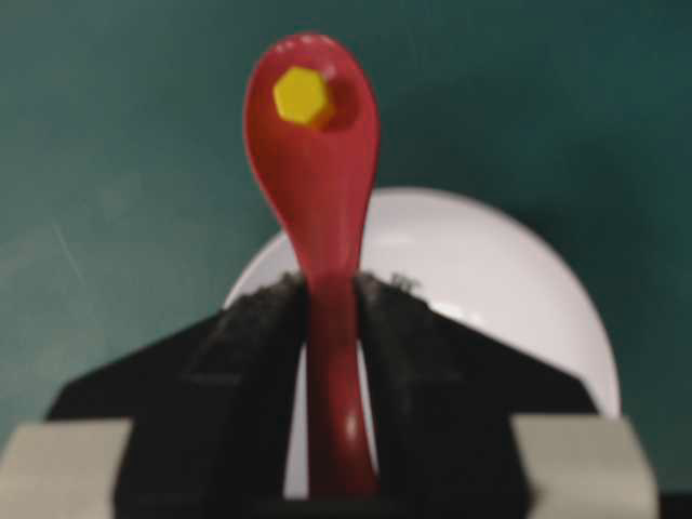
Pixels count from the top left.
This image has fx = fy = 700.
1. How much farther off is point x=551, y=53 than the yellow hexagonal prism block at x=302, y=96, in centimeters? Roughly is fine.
16cm more distance.
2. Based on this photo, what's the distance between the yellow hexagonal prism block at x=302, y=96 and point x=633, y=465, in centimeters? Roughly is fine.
~12cm
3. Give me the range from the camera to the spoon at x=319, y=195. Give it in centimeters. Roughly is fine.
Its depth is about 16cm.
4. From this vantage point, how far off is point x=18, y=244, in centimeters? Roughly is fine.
37cm or so.
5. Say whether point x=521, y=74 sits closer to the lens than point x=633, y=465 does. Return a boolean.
false
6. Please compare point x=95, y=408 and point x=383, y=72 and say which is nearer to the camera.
point x=95, y=408
